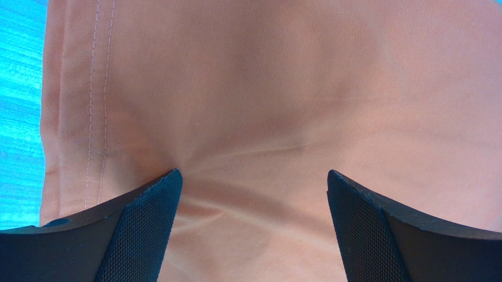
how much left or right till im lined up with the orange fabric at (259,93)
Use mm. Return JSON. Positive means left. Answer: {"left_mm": -3}
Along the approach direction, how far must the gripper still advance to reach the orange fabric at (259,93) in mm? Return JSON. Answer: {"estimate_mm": 33}
